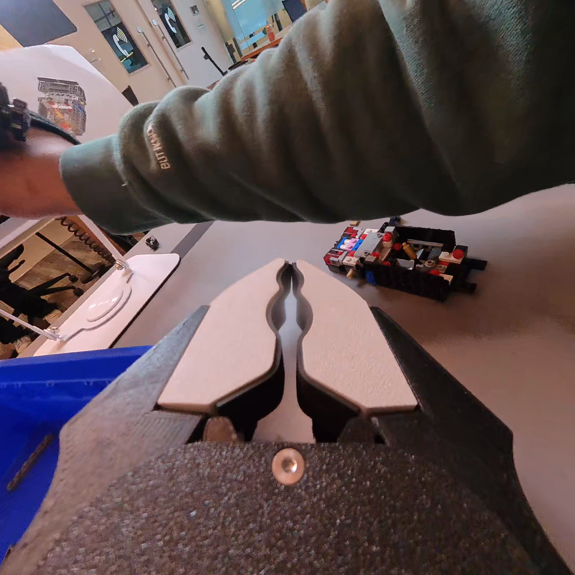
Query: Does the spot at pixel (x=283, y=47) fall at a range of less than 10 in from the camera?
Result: yep
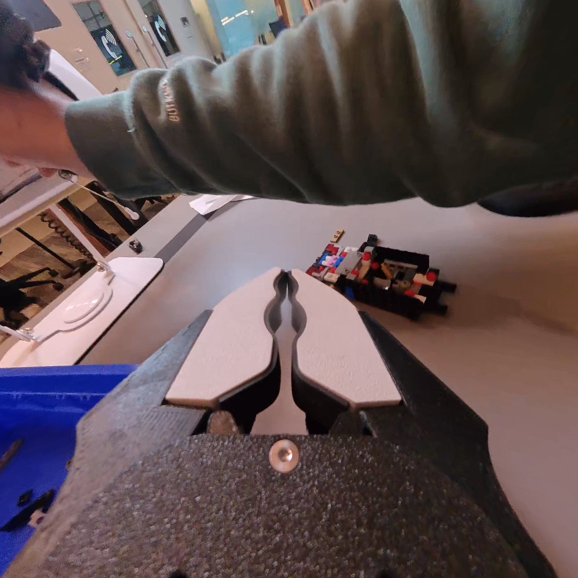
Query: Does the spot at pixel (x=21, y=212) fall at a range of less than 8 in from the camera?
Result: nope
